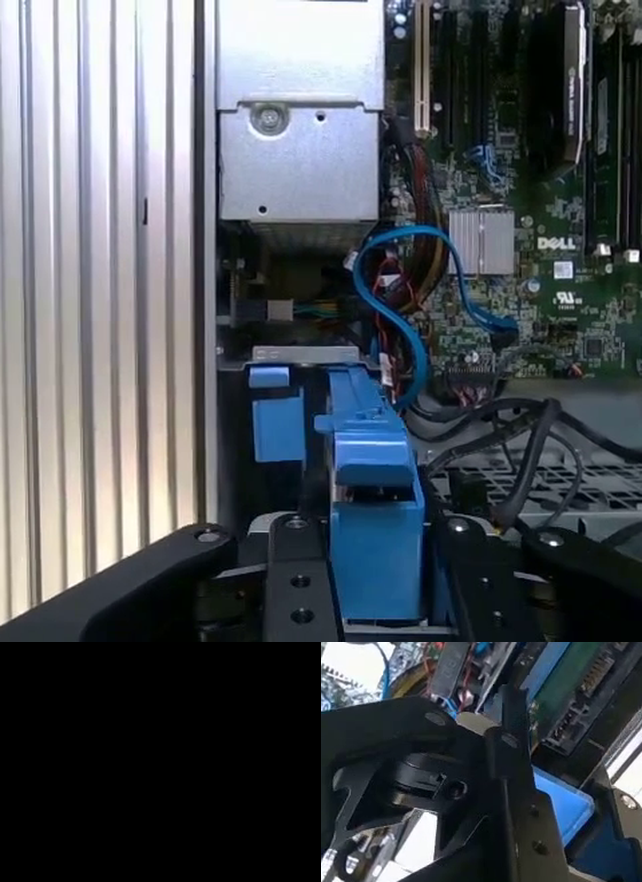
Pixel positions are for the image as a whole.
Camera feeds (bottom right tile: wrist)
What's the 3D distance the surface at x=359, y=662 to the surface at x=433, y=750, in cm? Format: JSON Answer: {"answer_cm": 26.9}
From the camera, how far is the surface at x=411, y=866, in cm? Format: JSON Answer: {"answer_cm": 26.5}
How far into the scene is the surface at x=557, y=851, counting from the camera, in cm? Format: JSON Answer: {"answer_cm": 8.5}
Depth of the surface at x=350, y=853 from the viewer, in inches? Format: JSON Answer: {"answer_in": 17.0}
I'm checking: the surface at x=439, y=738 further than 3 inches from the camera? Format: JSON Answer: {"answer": true}
